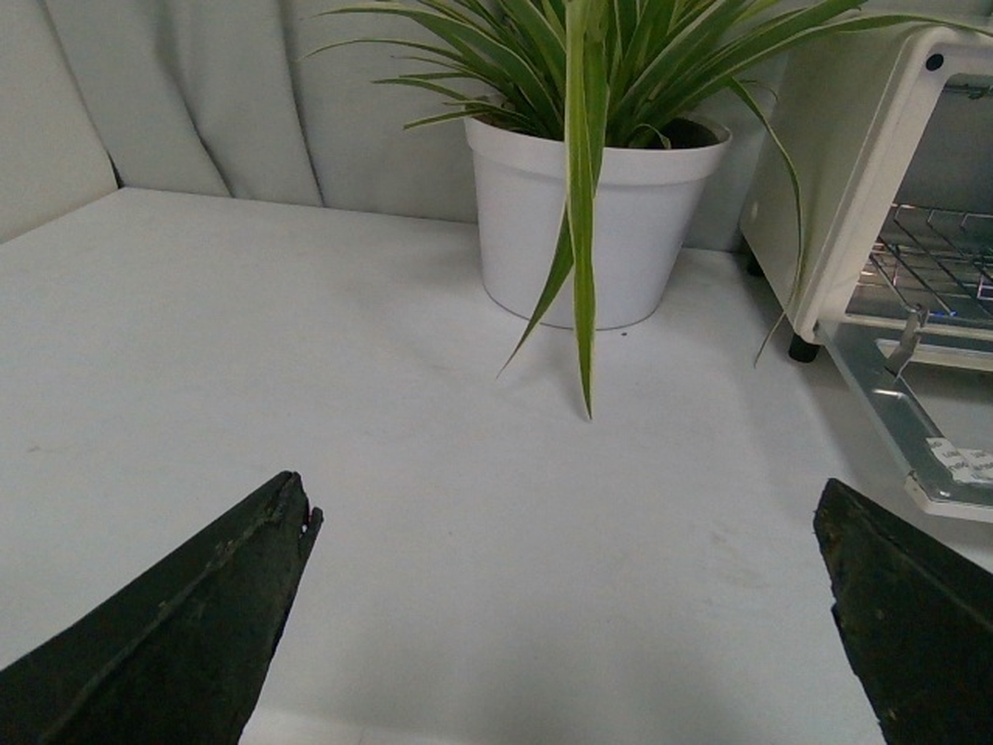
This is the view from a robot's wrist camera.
**Question:** Distance from the end of the fingers to the oven at (x=868, y=185), please. Use a full sentence.
**Answer:** Right now, the oven at (x=868, y=185) is 31.8 cm from the gripper tips.

